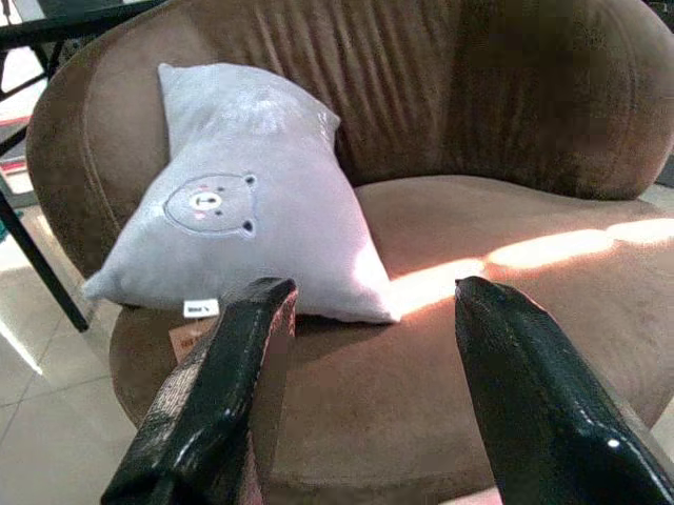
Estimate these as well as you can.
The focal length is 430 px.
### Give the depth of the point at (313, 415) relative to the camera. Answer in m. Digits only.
0.398

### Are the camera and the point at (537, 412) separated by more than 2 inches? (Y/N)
Y

